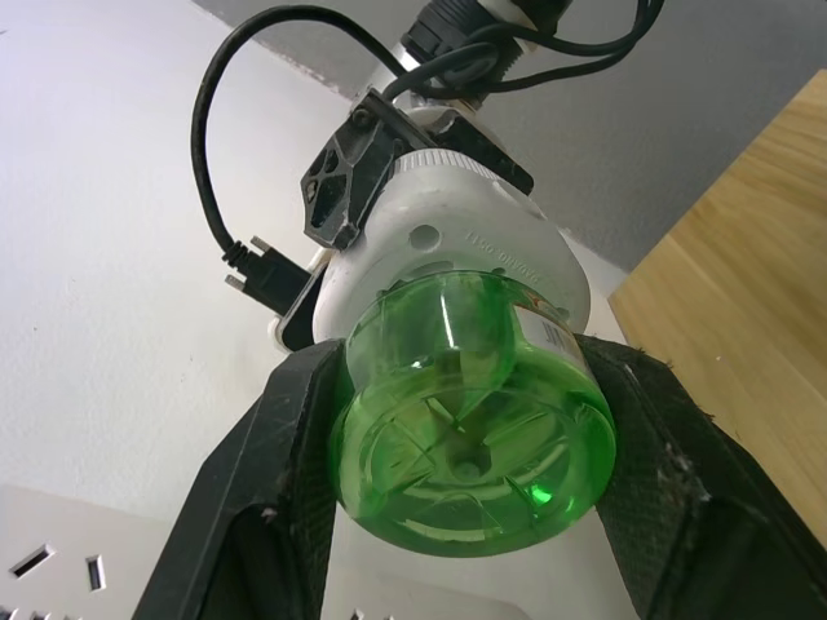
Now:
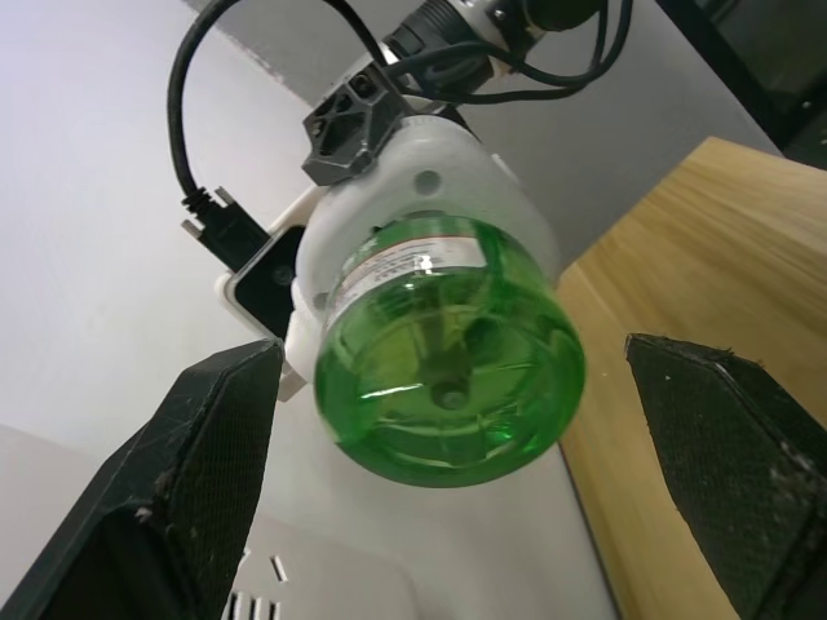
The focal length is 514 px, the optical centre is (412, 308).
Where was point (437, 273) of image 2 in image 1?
moved
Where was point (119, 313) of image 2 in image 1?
[184, 365]
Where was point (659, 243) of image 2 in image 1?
[768, 202]
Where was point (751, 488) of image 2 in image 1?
on the gripper
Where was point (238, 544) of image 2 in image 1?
on the gripper
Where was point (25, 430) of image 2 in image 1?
[95, 499]
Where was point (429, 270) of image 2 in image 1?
moved
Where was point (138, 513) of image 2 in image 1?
on the gripper
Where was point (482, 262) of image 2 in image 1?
moved
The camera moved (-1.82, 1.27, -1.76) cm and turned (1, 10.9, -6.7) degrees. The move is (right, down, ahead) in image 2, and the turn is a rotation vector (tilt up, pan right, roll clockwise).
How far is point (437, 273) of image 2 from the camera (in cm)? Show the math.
Match in image 1: it moved, so can't triangulate
Estimated depth ≈ 9.2 cm
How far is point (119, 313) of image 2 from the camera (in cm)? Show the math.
Match in image 1: (184, 365)
Lens distortion: small
Without the rotation = (184, 365) rotated by (-1, -10.9, 6.7) degrees = (48, 345)
Parallax in x = 48 − 119 = -71 px
Pixels from centre = 48 − 412 = -364 px
Depth = (focal length × move right − pixels from centre × move ahead) ÷ parallax = (514 × (-1.82) − (-364) × (-1.76)) ÷ (-71) = (-935.48 − 640.64) ÷ (-71) = -1576.12 ÷ (-71) = 22.2 cm
